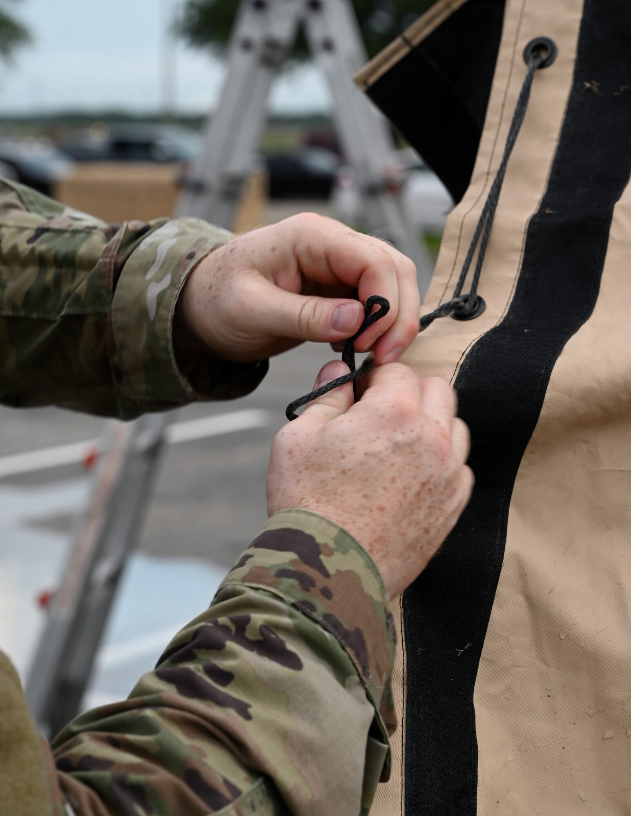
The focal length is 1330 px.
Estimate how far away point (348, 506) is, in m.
0.59
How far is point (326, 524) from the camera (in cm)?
58.6
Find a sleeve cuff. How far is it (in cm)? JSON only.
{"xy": [329, 592], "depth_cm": 57.0}
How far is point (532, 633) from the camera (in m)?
0.65
